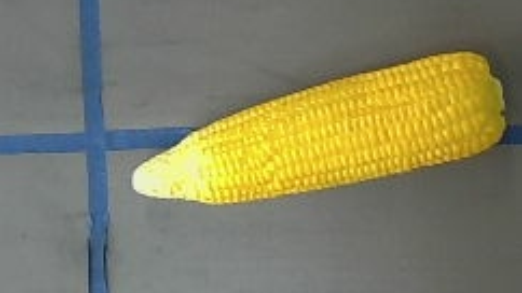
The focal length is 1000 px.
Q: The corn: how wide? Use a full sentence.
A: The corn is approximately 0.046m in width.
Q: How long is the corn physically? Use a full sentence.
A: Tip to tip, the corn measures about 0.184m.
